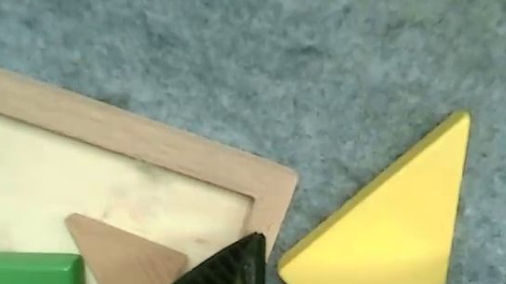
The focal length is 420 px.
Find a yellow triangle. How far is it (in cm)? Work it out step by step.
Location: (368, 269)
Endpoints: (312, 232), (449, 253)
Apparent span = √((449 - 312)² + (253 - 232)²) = 139 px
Actual span ≈ 3.9 cm
Distance from the camera = focal length · actual span / apparent span = 420 · 3.9 / 139 = 11.8 cm
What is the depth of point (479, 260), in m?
0.131
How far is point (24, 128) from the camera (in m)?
0.118
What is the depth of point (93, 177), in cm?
12.2
